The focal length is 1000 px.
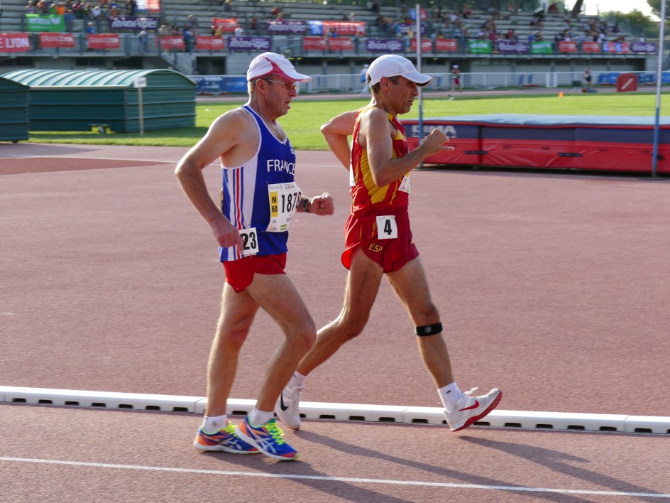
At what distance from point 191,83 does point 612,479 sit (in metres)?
29.4

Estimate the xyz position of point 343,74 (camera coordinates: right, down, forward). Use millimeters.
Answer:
(573, -11444, 64302)

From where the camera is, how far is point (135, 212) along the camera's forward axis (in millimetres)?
14163

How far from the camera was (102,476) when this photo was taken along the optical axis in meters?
4.59

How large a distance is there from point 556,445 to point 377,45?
204ft

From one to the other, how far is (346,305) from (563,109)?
33842 mm

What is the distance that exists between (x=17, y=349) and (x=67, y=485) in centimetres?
270

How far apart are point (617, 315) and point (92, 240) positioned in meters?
6.49

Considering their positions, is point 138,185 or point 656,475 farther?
point 138,185

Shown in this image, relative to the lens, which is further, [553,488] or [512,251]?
[512,251]

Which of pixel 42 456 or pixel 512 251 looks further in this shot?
pixel 512 251

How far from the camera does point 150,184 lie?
17693 mm

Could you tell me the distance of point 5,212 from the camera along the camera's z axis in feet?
46.9

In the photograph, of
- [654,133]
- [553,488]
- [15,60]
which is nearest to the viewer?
[553,488]

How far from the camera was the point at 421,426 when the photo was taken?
5.35 metres

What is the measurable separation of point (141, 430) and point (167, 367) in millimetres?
1235

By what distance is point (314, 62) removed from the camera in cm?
6467

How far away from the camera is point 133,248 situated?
11.2 metres

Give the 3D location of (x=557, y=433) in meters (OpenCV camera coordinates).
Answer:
(1.16, 0.95, 5.17)

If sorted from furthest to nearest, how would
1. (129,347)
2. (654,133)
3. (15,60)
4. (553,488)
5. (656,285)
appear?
(15,60), (654,133), (656,285), (129,347), (553,488)

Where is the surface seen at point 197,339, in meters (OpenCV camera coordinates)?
(-1.00, 0.64, 7.22)

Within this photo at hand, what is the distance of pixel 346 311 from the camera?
17.6 ft

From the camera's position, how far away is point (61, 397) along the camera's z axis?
18.8 ft
